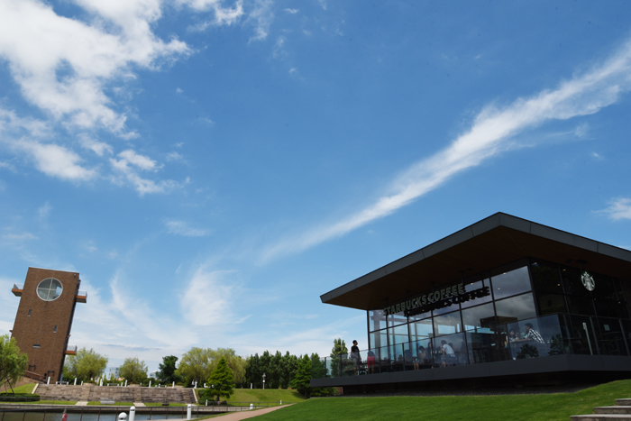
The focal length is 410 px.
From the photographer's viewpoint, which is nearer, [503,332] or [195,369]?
[503,332]

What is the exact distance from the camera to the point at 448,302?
18844 millimetres

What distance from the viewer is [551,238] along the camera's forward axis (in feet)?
44.2

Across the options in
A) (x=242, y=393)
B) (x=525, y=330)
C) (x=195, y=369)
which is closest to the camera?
(x=525, y=330)

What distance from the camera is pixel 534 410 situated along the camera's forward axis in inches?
377

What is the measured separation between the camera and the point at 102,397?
44719mm

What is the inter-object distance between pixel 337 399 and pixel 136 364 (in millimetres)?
72817

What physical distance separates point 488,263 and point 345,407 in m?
8.13

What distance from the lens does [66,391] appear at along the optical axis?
4475 centimetres

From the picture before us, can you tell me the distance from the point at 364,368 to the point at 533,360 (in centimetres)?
960

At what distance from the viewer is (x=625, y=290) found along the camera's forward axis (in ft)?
59.1

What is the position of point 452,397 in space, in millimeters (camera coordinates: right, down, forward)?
(4561, 6191, 13602)

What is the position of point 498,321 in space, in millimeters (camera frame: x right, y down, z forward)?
(7173, 4357, 16109)

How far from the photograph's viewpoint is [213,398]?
49406 mm

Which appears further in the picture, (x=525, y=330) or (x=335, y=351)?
(x=335, y=351)

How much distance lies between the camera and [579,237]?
14133mm

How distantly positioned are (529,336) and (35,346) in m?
68.0

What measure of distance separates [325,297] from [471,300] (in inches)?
346

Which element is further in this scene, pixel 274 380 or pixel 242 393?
pixel 274 380

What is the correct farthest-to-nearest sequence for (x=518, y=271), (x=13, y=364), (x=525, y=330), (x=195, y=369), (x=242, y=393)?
(x=195, y=369) > (x=242, y=393) > (x=13, y=364) > (x=518, y=271) > (x=525, y=330)

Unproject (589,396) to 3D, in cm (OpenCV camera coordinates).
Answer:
(671, 454, 1002)

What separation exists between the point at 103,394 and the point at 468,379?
1752 inches

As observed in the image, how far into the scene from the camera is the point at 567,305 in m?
15.2
